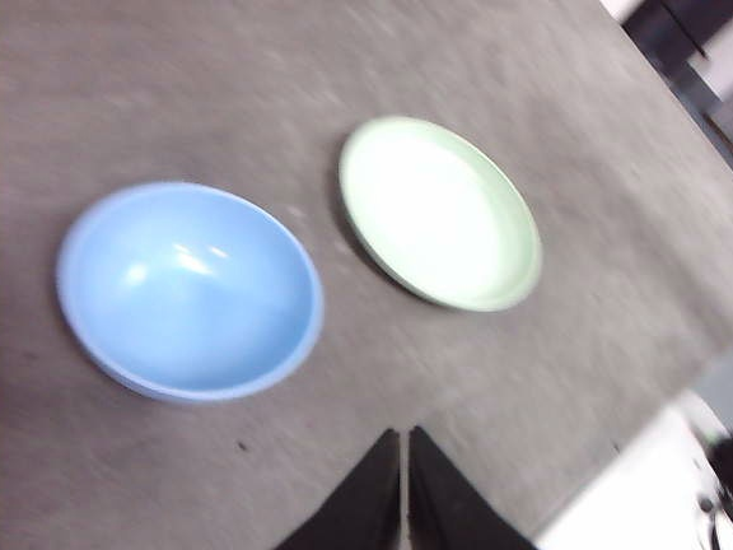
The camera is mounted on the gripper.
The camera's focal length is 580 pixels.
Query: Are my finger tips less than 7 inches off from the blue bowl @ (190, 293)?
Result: No.
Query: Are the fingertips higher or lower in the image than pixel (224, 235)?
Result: Lower.
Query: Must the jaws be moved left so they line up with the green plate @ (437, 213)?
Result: No.
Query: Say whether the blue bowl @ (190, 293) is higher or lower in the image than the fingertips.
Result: Higher.
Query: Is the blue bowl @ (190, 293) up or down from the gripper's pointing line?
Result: Down.
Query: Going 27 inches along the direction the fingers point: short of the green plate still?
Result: No.
